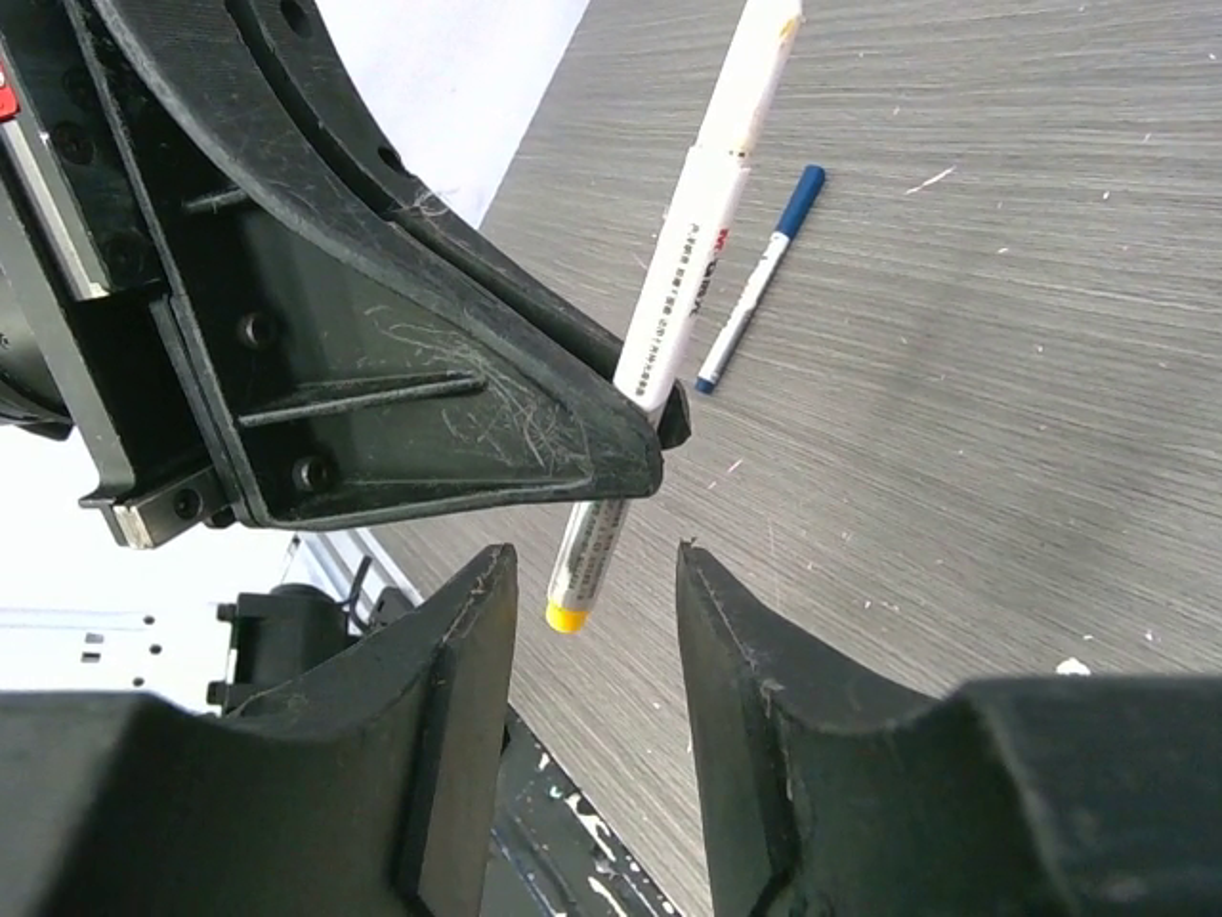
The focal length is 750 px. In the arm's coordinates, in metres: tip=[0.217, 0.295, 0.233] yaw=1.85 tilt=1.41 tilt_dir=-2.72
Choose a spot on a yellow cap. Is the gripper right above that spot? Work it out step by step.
Yellow cap: pixel (562, 619)
Going straight down, the gripper lands at: (589, 557)
Error right in the image ≈ -0.014 m
Error up in the image ≈ -0.009 m
Image right, in the arm's axes = (cos(yaw), sin(yaw)) = (cos(1.85), sin(1.85)) = (-0.276, 0.961)
Image up, in the arm's axes = (-sin(yaw), cos(yaw)) = (-0.961, -0.276)
Move = error right · image right + error up · image up = -0.014 · (-0.276, 0.961) + (-0.009) · (-0.961, -0.276) = (0.013, -0.011) m
Target = tip + move = (0.217, 0.295) + (0.013, -0.011) = (0.230, 0.284) m
Length of the move = √(0.013² + (-0.011)²) = 0.017 m
Lined up (within 0.02 m)? 0.017 < 0.02, so yes
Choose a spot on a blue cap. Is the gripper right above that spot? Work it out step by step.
Blue cap: pixel (808, 190)
Going straight down, the gripper lands at: (589, 557)
Error right in the image ≈ -0.018 m (as if seen from straight overhead; perspective puts the point's pixel right of the landing spot)
Error up in the image ≈ 0.277 m
Image right, in the arm's axes = (cos(yaw), sin(yaw)) = (cos(1.85), sin(1.85)) = (-0.276, 0.961)
Image up, in the arm's axes = (-sin(yaw), cos(yaw)) = (-0.961, -0.276)
Move = error right · image right + error up · image up = -0.018 · (-0.276, 0.961) + 0.277 · (-0.961, -0.276) = (-0.261, -0.094) m
Target = tip + move = (0.217, 0.295) + (-0.261, -0.094) = (-0.044, 0.201) m
Length of the move = √((-0.261)² + (-0.094)²) = 0.277 m
Lined up (within 0.02 m)? 0.277 ≥ 0.02, so no
